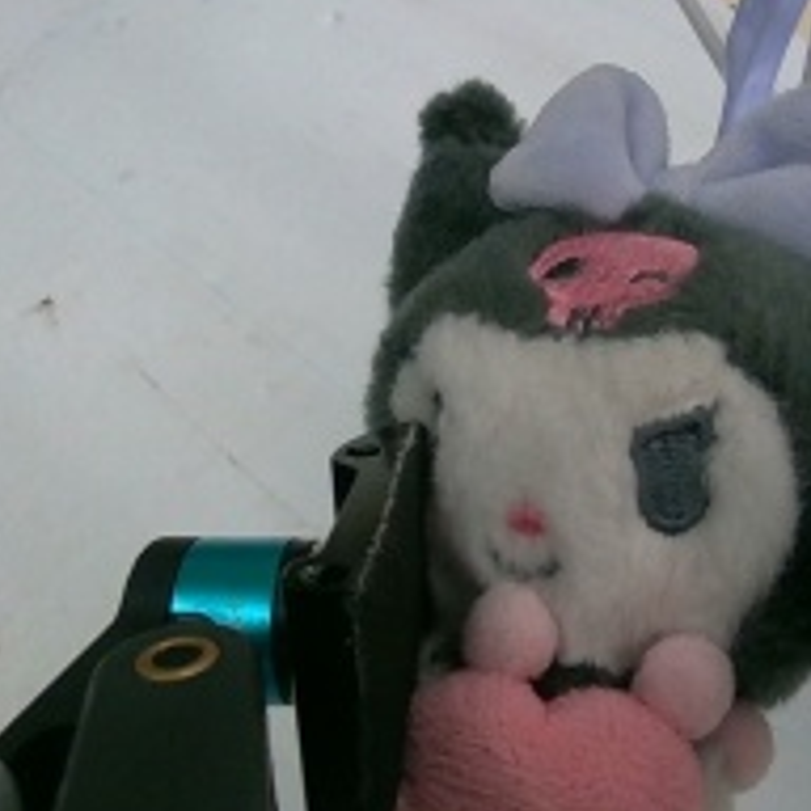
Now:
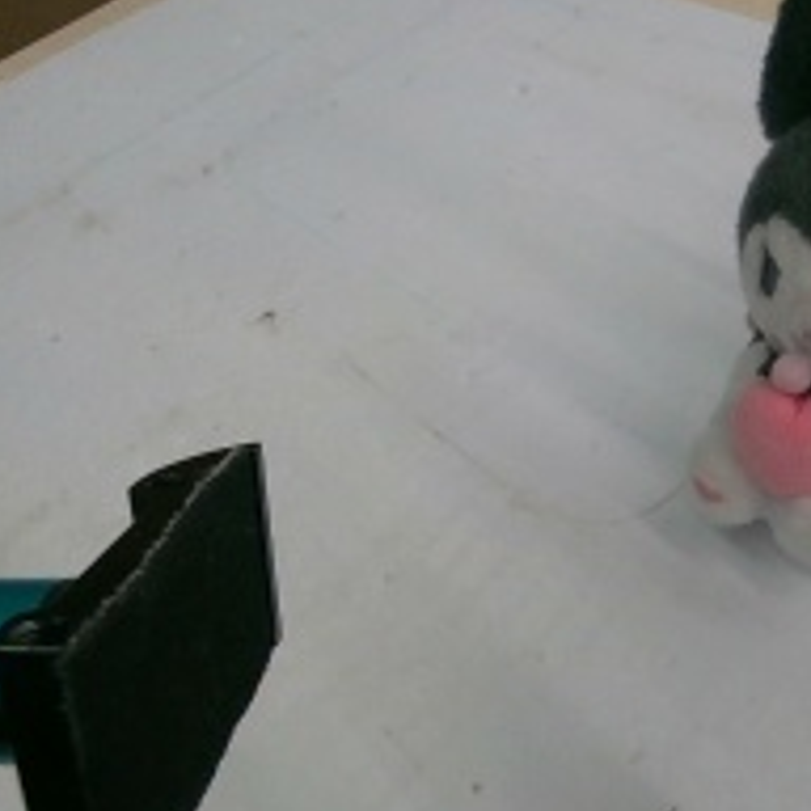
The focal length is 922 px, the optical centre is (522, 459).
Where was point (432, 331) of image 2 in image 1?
[230, 331]
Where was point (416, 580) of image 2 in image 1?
hidden
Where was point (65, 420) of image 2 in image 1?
out of view
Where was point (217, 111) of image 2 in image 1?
out of view
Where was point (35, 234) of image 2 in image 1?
out of view
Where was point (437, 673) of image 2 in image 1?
hidden
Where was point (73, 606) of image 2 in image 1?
on the gripper
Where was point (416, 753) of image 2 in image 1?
out of view
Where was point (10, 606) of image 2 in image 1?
on the gripper
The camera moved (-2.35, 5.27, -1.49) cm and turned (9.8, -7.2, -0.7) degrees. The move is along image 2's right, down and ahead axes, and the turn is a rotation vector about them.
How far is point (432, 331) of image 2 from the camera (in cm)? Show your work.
In image 1: (230, 331)
Lens distortion: small
Corrected for the turn = (230, 331) rotated by (-9.8, 7.2, 0.7) degrees = (356, 488)
Shift in y = 488 - 331 = 157 px
Pixels from centre = 488 - 459 = 29 px
Depth = (focal length × move down - pixels from centre × move ahead) / shift = (922 × 5.27 - 29 × (-1.49)) / 157 = (4858.94 - (-43.21)) / 157 = 4902.15 / 157 = 31.2 cm
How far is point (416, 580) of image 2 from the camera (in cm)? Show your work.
In image 1: hidden, so can't triangulate
Depth ≈ 25.0 cm
